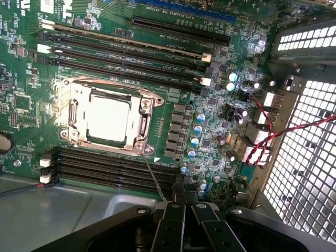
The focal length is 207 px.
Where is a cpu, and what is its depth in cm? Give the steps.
Pixel: (107, 118)
Edge pixels: (104, 139), (111, 99)
Size in pixels = √((111 − 104)² + (139 − 99)²) = 41 px
Physical size ≈ 4.4 cm
Distance = focal length × physical size / size in pixels = 207 × 4.4 / 41 = 22.2 cm
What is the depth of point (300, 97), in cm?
17.3
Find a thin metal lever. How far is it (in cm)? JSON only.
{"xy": [154, 178], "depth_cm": 23.1}
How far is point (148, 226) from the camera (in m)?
0.10
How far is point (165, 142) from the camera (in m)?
0.23
